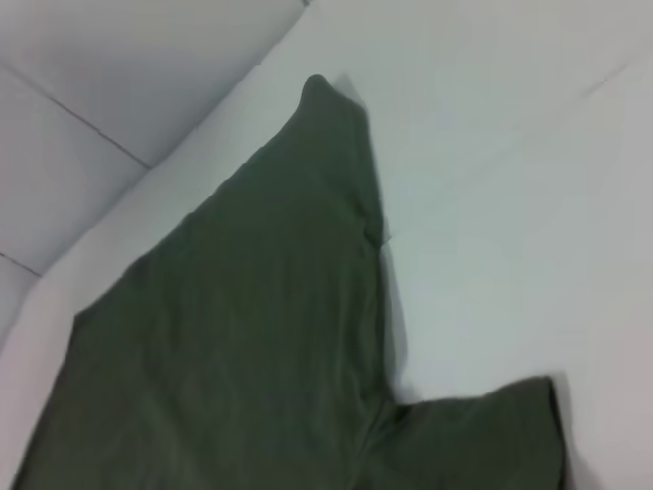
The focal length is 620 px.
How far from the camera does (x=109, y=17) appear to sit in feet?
2.926

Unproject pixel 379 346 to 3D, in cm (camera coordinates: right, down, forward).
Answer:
(2.7, 5.8, 35.9)

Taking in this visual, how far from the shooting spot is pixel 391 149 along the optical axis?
1.611 feet

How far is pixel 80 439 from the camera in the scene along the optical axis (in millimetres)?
609

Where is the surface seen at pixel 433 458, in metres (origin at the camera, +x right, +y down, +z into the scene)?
(0.047, 0.098, 0.289)

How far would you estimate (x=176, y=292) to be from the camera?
25.60 inches

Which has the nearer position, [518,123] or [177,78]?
[518,123]

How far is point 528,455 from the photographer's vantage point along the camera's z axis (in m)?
0.255

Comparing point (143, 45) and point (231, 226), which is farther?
point (143, 45)

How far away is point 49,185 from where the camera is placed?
1.097 meters

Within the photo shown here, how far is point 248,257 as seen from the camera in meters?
0.569

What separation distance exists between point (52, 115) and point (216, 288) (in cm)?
59.8

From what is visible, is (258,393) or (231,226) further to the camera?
(231,226)

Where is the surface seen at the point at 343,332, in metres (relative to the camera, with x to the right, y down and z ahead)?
(0.007, 0.054, 0.390)

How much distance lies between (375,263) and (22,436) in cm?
56.7

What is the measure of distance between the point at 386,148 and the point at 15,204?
2.887ft

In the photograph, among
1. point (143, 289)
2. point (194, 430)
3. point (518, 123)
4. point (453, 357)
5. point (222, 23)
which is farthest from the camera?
point (222, 23)

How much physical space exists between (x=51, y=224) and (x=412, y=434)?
3.370 ft

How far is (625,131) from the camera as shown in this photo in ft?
1.053

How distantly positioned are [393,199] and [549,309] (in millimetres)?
176

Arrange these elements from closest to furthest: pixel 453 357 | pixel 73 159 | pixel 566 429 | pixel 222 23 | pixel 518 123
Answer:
pixel 566 429 → pixel 453 357 → pixel 518 123 → pixel 222 23 → pixel 73 159

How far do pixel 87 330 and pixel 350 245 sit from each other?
0.497 metres

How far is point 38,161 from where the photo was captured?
106.4 cm
